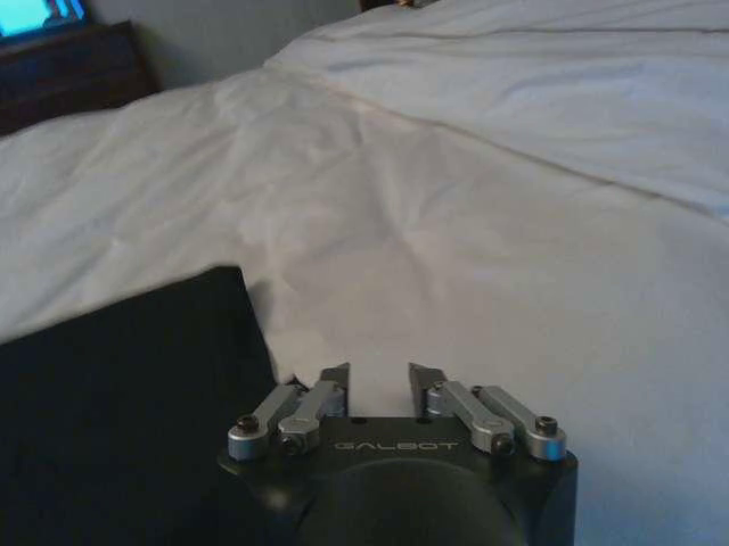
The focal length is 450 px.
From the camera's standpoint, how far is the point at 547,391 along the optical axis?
230 millimetres

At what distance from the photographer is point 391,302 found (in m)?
0.318

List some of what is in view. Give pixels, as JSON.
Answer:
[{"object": "black cloth", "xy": [114, 398]}]

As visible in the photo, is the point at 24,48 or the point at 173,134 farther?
the point at 24,48

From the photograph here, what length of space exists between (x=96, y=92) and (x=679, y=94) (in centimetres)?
298.1

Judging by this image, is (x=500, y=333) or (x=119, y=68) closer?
(x=500, y=333)

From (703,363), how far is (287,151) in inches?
20.92

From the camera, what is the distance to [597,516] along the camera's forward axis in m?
0.182

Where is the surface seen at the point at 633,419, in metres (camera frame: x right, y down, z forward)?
(0.130, 0.067, 0.208)

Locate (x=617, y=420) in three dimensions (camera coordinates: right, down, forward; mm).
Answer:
(123, 68, 209)

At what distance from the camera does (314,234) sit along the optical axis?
411mm

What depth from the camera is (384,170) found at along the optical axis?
0.478m

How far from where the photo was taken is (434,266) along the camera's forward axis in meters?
0.334

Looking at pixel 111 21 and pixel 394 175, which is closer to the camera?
pixel 394 175

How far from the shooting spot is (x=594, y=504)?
0.610ft

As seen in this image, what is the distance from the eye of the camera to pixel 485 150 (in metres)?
0.476

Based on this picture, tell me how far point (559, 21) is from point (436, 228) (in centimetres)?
34.0

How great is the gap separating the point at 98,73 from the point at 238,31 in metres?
1.018
